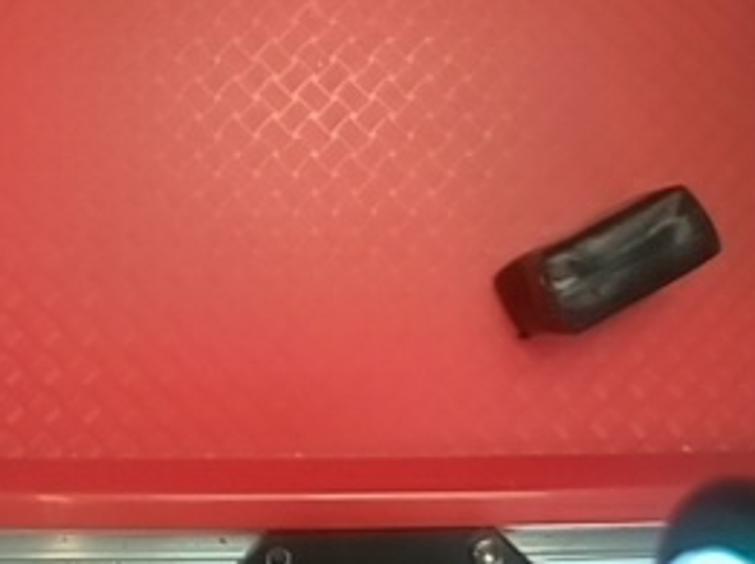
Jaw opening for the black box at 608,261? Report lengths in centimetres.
About 2.4cm.

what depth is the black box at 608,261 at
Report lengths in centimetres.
About 25.3cm from the camera.

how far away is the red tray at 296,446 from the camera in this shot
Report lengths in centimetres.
Estimated at 28.4cm.

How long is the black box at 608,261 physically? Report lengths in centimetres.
Estimated 6.1cm.

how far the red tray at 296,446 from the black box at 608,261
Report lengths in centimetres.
About 10.4cm, straight-line.

